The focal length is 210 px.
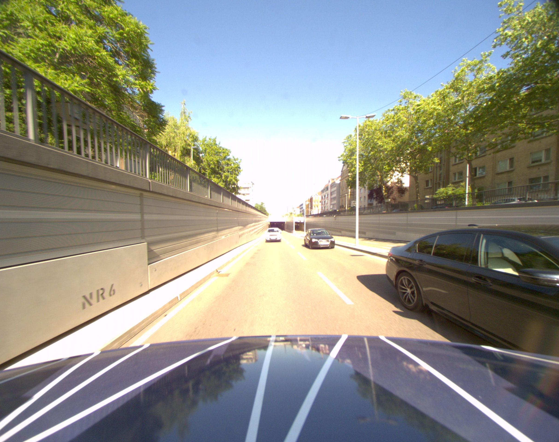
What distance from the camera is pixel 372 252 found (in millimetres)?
11581

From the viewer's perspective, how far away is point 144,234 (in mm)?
4461

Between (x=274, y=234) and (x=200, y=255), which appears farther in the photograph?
(x=274, y=234)

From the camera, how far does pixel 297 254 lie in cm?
1259

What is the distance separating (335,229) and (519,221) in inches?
1445

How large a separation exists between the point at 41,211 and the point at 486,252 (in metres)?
6.31

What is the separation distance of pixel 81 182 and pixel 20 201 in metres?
0.71

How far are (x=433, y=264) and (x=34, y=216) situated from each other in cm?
579

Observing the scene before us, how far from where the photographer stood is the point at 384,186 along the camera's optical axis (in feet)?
140

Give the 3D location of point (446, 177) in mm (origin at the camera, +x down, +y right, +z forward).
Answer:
(-6998, 26920, 35242)

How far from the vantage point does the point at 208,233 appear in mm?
8902

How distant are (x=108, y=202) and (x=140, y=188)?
0.77 meters

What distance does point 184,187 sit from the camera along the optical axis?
7.05 meters

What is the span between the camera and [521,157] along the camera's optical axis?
25026mm

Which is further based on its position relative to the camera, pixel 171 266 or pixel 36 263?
pixel 171 266

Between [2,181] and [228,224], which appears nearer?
[2,181]

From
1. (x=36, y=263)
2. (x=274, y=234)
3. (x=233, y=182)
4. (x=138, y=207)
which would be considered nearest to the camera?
(x=36, y=263)

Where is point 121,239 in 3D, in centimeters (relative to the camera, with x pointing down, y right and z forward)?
(34, -292, 378)

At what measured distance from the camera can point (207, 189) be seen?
948cm

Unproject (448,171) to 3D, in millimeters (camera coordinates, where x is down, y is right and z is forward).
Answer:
(-7779, 26939, 34931)

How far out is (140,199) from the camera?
436 cm

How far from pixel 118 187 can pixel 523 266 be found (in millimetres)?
6450

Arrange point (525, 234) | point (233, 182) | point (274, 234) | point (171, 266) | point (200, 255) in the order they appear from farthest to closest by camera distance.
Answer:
point (233, 182) > point (274, 234) > point (525, 234) > point (200, 255) > point (171, 266)
